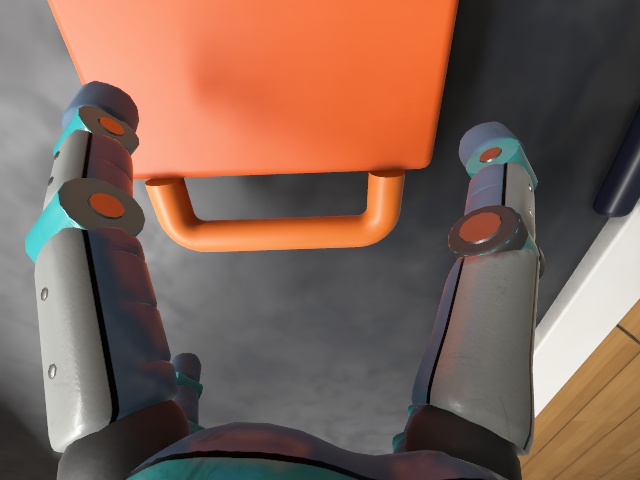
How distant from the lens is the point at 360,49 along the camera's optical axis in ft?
0.33

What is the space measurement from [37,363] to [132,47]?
0.30 m

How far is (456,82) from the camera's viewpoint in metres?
0.14

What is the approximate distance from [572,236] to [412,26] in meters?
0.18

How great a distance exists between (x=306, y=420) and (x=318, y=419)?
0.01m

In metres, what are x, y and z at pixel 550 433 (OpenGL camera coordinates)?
(1.697, -1.425, -2.063)

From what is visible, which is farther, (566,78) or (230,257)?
(230,257)

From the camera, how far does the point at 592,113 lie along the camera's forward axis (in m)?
0.15

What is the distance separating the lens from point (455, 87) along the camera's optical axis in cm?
14.3

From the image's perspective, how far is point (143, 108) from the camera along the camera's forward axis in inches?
4.30

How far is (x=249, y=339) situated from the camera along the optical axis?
0.24 meters

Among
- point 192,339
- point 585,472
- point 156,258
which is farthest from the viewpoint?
point 585,472

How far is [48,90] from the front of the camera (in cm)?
14.2

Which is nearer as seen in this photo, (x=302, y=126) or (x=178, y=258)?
(x=302, y=126)

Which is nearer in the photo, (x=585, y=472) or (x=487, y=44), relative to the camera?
(x=487, y=44)

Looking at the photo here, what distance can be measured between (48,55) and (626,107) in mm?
293

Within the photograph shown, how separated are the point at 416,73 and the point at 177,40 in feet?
0.28

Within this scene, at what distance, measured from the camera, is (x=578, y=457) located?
7.456 feet

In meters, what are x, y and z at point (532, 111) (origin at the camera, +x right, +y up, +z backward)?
(0.113, 0.068, -0.149)

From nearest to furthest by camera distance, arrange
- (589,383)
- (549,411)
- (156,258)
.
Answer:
(156,258)
(589,383)
(549,411)

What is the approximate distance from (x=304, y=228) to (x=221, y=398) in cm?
24.5

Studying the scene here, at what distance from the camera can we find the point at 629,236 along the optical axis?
178 millimetres

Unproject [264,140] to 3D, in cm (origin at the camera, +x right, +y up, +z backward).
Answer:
(-2.3, 4.1, -11.6)
